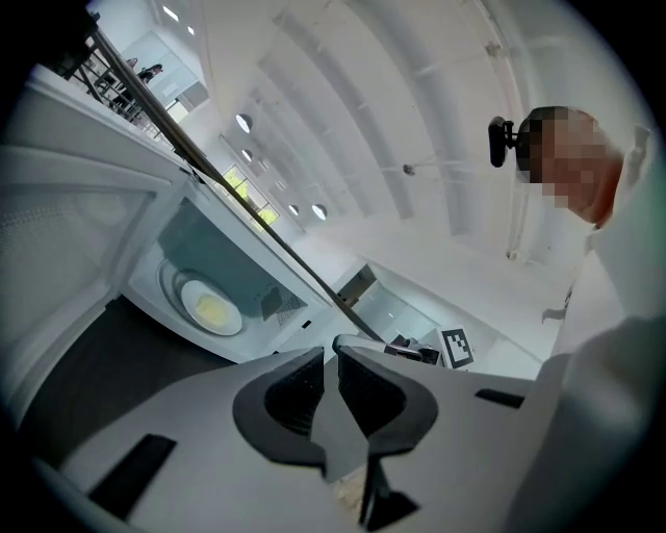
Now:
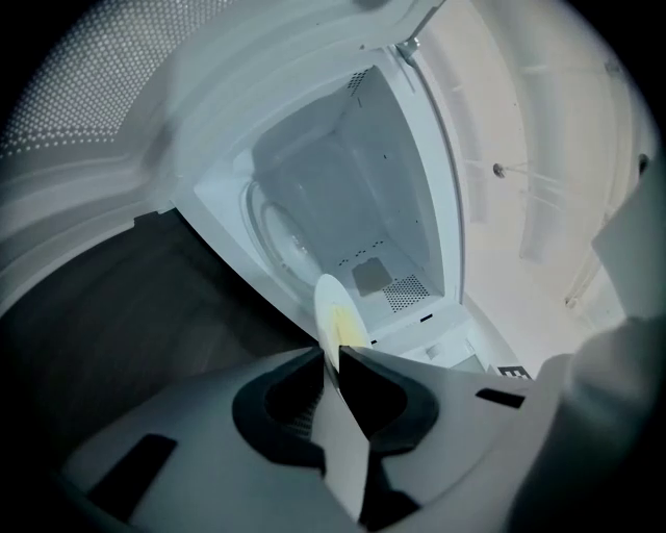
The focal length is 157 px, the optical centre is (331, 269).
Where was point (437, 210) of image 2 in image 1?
[254, 258]
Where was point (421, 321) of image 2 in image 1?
[303, 327]
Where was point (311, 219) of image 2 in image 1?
[220, 271]
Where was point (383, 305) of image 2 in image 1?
[275, 323]
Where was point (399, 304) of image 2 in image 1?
[284, 319]
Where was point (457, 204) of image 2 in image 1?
[266, 249]
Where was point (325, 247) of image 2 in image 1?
[238, 289]
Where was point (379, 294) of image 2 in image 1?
[274, 315]
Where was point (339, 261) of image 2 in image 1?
[254, 297]
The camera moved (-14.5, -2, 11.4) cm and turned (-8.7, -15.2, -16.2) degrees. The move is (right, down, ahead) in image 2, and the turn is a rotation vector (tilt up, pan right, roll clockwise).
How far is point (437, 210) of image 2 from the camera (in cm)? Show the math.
Same point in image 1: (254, 258)
Lens distortion: too large to triangulate
Depth by eye ≈ 13.2 cm
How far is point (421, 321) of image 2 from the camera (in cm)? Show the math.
Same point in image 1: (303, 327)
Lens distortion: too large to triangulate
Depth by eye ≈ 23.4 cm
